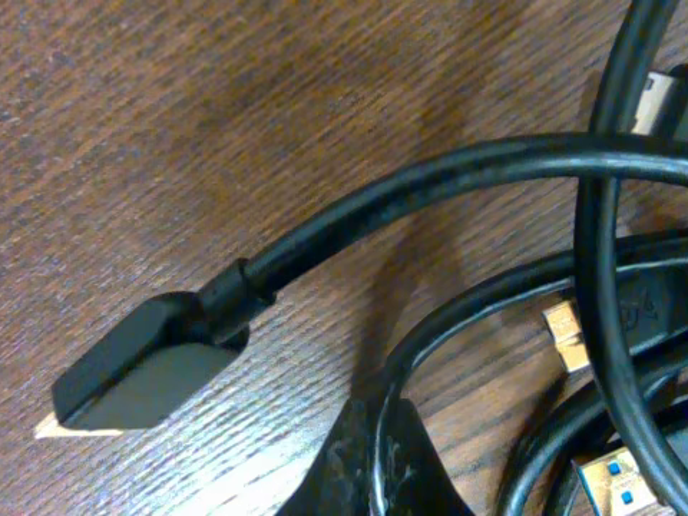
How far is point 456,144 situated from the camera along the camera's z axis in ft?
0.271

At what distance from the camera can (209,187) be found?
8.7 cm

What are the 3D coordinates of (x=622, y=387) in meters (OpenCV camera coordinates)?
(0.042, 0.020, 0.066)

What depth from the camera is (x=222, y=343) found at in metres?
0.061

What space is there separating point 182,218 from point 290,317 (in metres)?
0.027

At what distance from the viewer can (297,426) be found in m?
0.100

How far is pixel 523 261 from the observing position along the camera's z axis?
8.8cm

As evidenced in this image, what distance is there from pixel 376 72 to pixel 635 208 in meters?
0.055

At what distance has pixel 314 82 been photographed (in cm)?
8.1

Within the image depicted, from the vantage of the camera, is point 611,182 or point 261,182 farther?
point 261,182

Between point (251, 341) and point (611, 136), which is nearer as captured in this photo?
point (611, 136)

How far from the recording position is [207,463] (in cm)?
10.4

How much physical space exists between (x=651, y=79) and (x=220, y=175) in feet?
0.248

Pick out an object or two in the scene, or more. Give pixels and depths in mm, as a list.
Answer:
- flat black plug (129,374): 56 mm
- blue-tongued USB plug (617,480): 89 mm

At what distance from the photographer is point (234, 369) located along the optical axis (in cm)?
9.7

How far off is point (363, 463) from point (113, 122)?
71 mm

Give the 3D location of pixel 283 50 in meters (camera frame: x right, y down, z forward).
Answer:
(-0.010, -0.035, 0.080)
